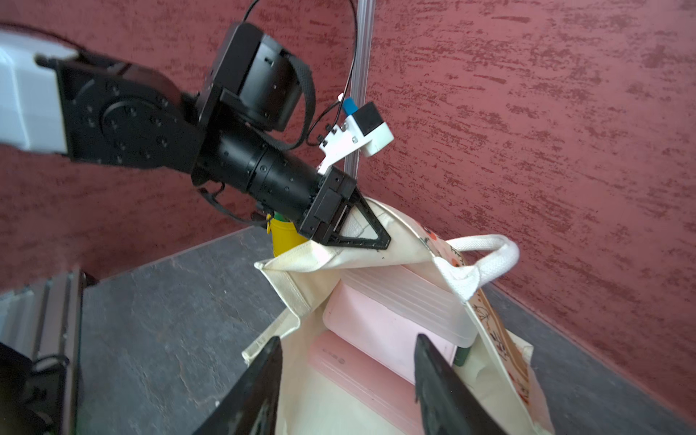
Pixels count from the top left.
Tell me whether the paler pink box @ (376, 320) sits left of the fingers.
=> nope
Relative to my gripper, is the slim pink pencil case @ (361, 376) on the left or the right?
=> right
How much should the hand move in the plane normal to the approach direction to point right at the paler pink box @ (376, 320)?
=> right 1.8 inches; down 8.1 inches
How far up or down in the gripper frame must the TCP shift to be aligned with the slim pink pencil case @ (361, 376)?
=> down 10.2 inches
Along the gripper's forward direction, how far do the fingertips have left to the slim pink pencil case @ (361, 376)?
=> 5.9 inches
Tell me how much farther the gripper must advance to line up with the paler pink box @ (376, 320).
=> 7.7 inches
